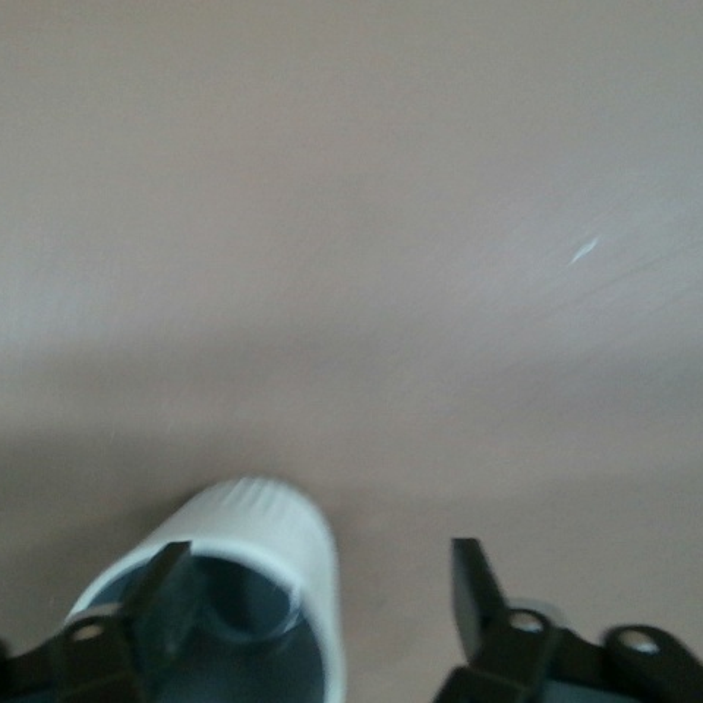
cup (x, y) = (233, 579)
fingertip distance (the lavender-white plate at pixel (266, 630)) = No lavender-white plate in view.
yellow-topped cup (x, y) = Yellow-topped cup not visible.
